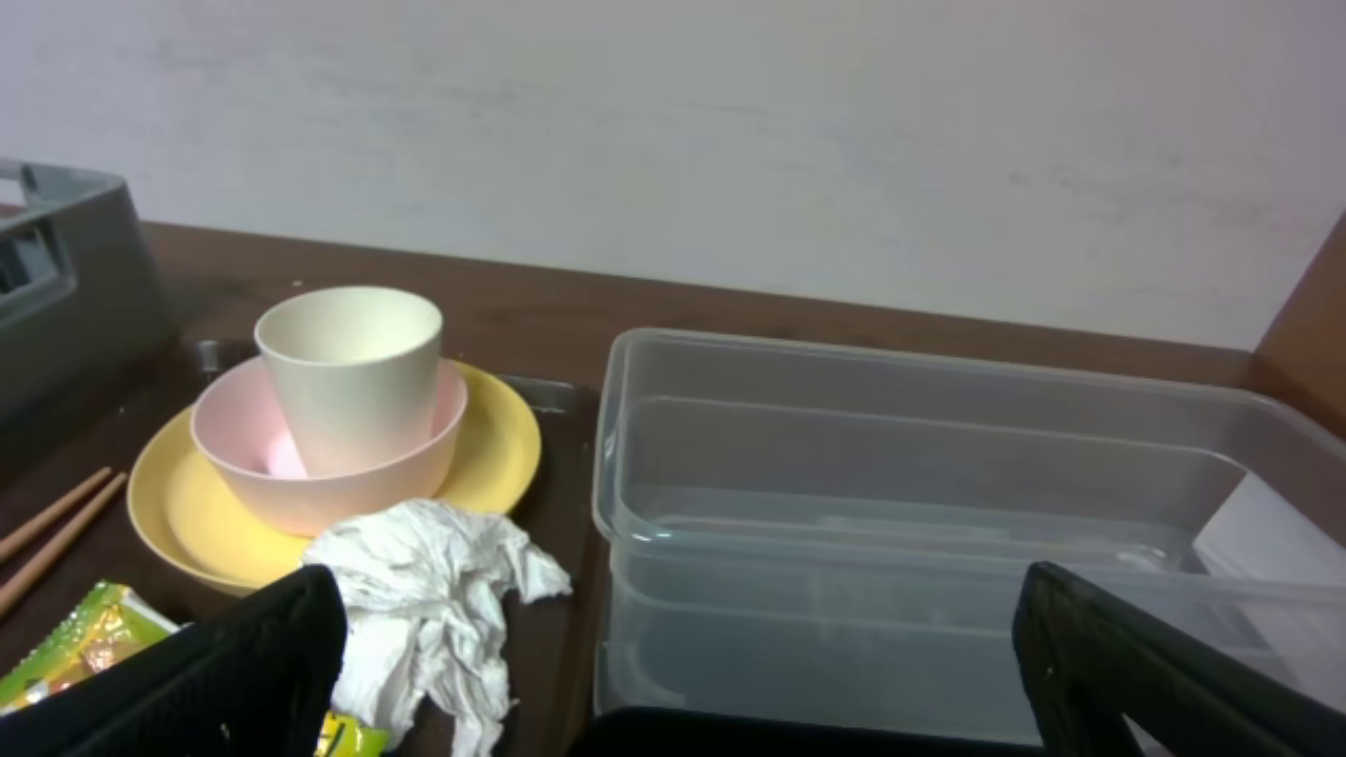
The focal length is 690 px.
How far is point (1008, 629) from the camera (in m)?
0.220
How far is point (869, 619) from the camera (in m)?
0.217
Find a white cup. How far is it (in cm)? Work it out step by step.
Location: (348, 339)
Edge pixels: (279, 403), (439, 342)
Apparent size = √((439 - 279)² + (403 - 342)²) = 171 px
Actual size ≈ 7.2 cm
Distance from the camera = focal length · actual size / apparent size = 690 · 7.2 / 171 = 29.1 cm
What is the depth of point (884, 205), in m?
0.576
